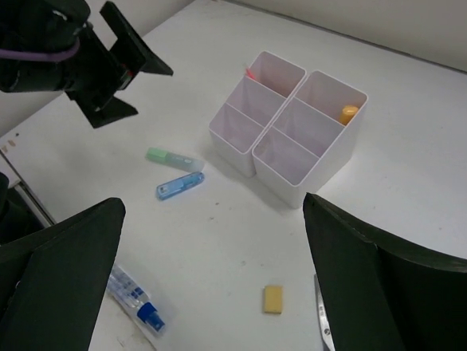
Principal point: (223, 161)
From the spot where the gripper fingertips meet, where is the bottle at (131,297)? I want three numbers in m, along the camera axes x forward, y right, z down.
(0.289, -0.125, 0.170)
